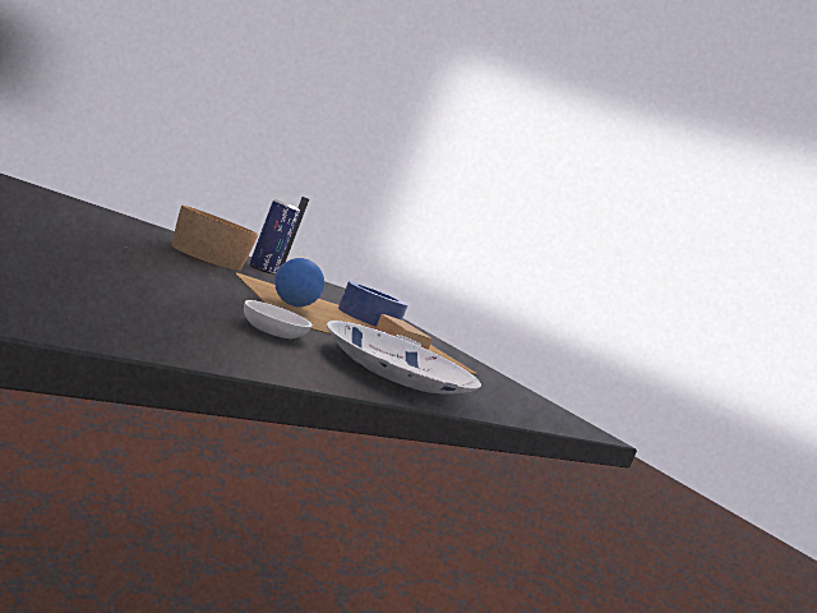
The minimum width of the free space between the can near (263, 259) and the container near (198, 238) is 5 centimeters.
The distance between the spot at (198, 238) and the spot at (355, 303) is 26 centimeters.
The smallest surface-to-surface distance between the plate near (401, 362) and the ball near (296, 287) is 9 centimeters.
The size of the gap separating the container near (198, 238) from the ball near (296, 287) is 15 centimeters.
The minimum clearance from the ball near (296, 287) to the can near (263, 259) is 25 centimeters.
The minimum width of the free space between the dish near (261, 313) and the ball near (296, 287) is 12 centimeters.
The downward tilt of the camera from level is 4°.
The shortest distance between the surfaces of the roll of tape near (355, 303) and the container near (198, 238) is 17 centimeters.
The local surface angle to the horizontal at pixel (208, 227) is 86°.
